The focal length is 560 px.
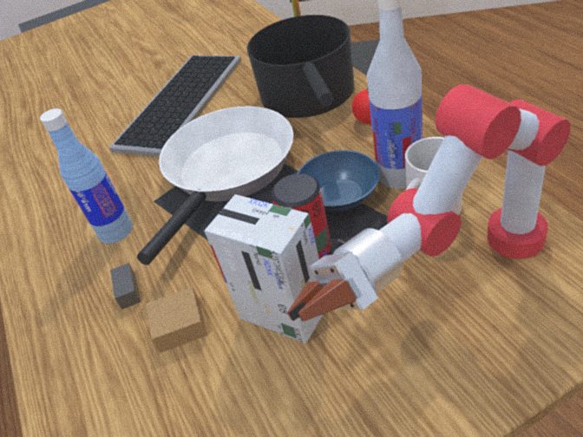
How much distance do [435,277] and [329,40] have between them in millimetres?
612

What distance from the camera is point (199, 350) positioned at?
0.739m

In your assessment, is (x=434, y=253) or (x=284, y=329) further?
(x=284, y=329)

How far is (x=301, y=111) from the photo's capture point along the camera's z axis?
3.528 ft

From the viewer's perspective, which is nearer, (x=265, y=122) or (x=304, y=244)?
(x=304, y=244)

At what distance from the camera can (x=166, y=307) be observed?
75.9 cm

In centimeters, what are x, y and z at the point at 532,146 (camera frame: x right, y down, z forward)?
(26.8, -8.1, 62.3)

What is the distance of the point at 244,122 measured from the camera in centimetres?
107.1

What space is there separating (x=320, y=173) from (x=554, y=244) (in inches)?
14.52

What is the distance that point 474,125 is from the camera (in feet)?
1.800

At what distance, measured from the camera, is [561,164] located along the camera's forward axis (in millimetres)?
2197

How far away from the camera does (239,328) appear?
754 millimetres

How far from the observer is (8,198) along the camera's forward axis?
1.067 meters

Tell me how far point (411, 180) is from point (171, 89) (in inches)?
25.55

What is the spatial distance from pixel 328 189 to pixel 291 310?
1.222 feet

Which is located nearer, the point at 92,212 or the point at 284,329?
the point at 284,329

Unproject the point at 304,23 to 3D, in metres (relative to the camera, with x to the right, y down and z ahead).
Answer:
(0.028, -0.400, 1.154)
